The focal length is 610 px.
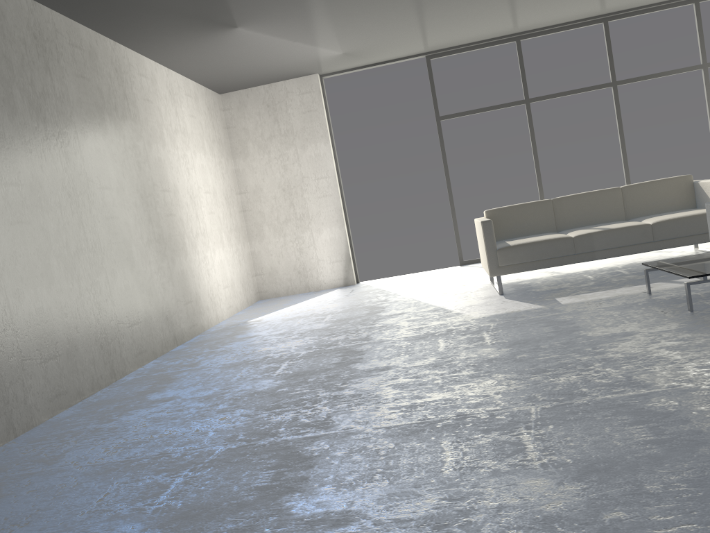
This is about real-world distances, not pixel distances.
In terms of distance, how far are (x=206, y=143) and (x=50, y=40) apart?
2612 millimetres

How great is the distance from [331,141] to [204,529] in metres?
5.98

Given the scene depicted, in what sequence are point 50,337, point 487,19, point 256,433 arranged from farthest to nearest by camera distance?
1. point 487,19
2. point 50,337
3. point 256,433

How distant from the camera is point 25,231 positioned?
3450mm

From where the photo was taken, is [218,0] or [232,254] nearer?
[218,0]

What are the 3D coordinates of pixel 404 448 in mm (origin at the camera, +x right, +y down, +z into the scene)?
(168, 616, 2080)

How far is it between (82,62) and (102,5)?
0.43 m

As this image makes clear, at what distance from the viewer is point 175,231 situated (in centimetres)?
541

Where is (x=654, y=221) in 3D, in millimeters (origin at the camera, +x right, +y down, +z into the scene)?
(2238, -334, 4589)

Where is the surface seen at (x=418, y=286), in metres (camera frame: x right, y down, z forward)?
(0.64, 0.20, 6.18)

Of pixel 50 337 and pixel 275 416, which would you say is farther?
pixel 50 337

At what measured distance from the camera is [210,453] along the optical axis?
2376mm

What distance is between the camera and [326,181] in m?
7.24

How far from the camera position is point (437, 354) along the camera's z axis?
3.29 metres

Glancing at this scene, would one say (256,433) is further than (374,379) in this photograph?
No

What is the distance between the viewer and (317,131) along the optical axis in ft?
23.6

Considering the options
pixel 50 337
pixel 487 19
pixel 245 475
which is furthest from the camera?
pixel 487 19

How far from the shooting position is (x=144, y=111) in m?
5.21

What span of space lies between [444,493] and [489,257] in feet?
10.6

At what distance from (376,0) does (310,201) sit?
9.04 feet

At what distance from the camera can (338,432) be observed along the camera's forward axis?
2.35m

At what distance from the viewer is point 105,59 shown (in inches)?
185

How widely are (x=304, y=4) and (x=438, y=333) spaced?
282cm
